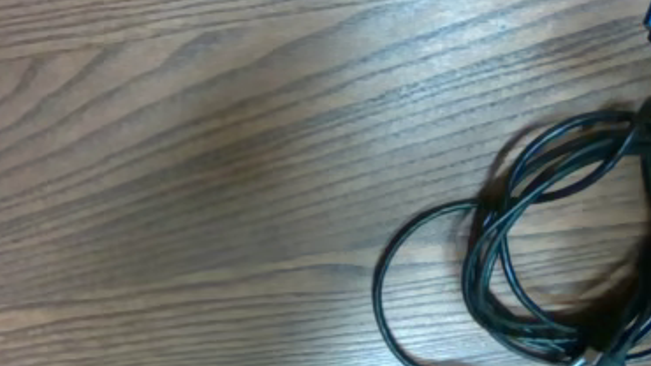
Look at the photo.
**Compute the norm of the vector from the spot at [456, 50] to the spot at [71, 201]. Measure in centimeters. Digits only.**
20.9

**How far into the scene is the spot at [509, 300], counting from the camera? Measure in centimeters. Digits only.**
30.4

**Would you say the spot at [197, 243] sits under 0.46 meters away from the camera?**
yes

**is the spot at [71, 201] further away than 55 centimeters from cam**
no

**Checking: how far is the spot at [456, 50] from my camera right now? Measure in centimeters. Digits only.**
28.2

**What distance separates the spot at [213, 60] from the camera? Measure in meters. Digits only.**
0.289

